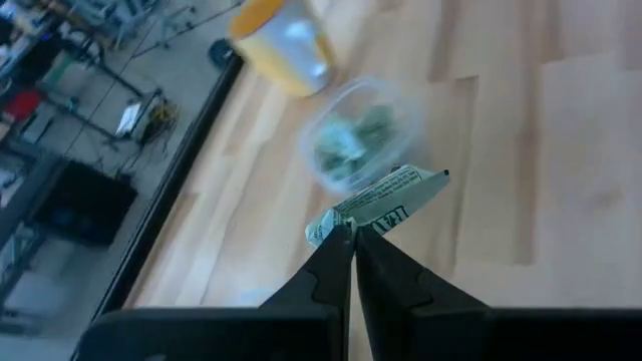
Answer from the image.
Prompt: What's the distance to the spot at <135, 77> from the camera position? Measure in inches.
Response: It's roughly 139.1 in from the lens.

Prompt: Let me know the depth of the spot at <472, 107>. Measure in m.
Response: Depth: 0.253 m.

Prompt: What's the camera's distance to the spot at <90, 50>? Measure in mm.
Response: About 3148 mm.

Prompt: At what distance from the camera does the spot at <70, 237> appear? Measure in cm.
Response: Somewhere near 212.2 cm.

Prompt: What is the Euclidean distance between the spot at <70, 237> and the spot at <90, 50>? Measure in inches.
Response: Approximately 80.4 in.

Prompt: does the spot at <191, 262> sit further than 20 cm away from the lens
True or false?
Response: true

